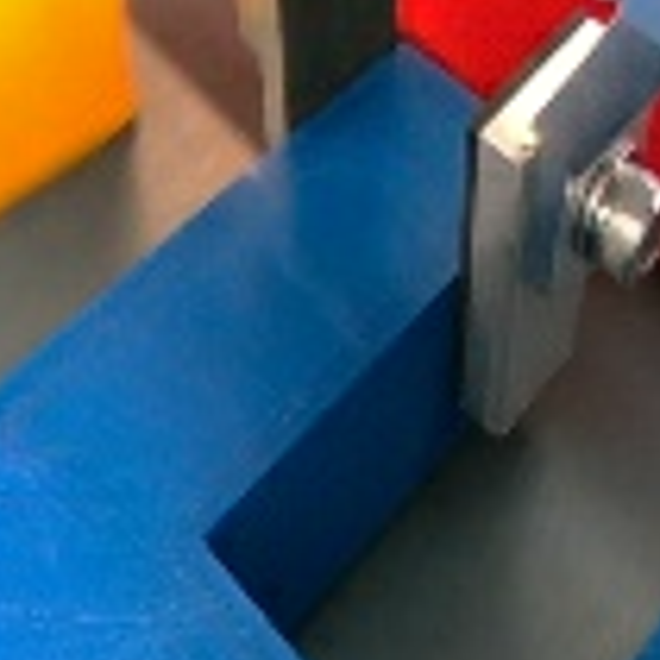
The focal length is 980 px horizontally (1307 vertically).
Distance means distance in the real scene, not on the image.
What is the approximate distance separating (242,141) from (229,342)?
0.058 metres

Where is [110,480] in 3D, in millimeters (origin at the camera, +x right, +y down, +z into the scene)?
(-28, 14, 124)

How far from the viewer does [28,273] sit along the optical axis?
171mm

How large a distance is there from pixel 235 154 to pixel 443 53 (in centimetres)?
4.2

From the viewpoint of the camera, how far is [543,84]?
129 millimetres

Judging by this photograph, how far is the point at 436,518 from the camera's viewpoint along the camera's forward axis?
14.5 cm

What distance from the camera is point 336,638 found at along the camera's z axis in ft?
0.441

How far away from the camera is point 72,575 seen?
11.7cm

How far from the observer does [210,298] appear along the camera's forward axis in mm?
141

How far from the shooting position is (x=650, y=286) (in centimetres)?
16.9

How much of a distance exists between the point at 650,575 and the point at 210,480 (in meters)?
0.065

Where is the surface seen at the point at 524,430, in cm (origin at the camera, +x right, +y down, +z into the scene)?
(3.1, 1.2, 15.3)

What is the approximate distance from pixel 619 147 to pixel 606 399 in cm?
3.6

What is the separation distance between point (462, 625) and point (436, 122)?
6.1 cm

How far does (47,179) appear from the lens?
0.181 m

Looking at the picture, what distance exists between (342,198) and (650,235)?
4.6 cm

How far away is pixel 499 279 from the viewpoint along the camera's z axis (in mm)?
134

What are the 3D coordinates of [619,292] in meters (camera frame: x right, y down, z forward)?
(0.050, -0.005, 0.168)
